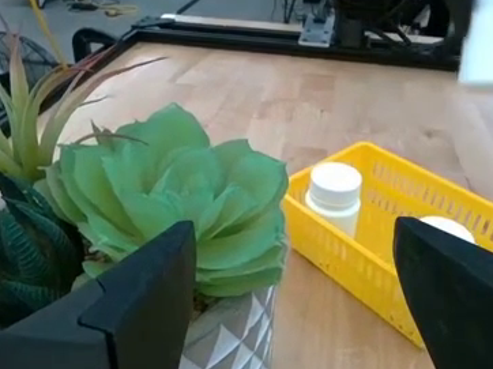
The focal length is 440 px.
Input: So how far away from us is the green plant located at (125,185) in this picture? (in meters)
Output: 0.163 meters
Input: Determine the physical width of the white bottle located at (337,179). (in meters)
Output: 0.038 meters
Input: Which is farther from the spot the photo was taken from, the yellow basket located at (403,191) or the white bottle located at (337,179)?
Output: the yellow basket
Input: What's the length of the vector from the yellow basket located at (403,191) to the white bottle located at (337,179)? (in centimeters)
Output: 8.6 centimeters
